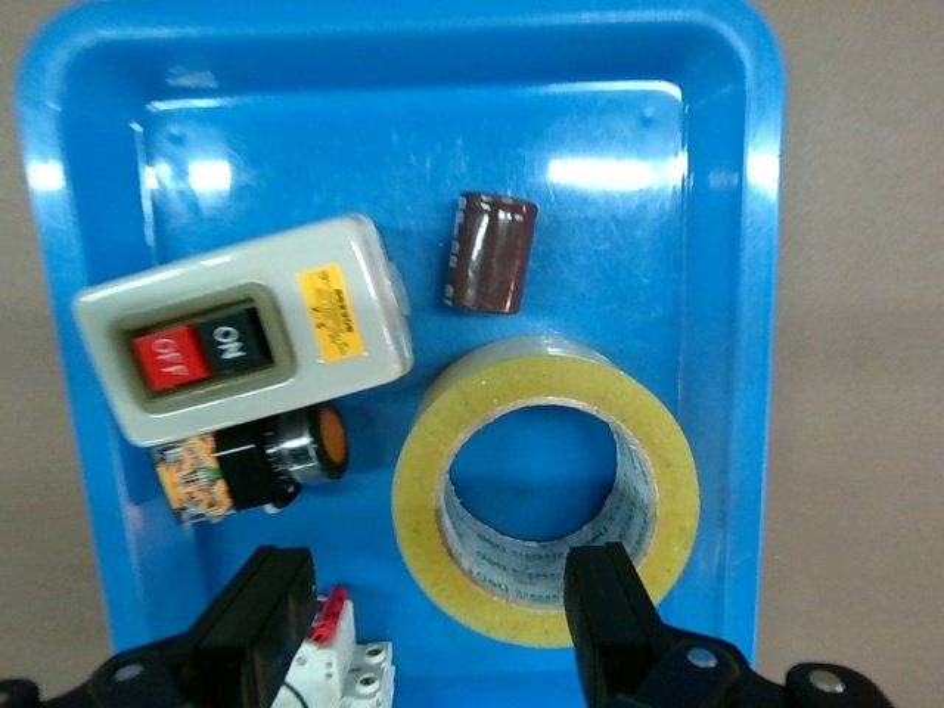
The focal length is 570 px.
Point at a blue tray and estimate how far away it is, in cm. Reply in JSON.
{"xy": [192, 129], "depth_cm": 22.1}
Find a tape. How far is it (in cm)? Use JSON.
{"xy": [496, 581], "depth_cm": 21.9}
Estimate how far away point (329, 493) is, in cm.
25.2
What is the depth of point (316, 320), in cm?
18.6
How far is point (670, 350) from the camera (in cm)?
24.2
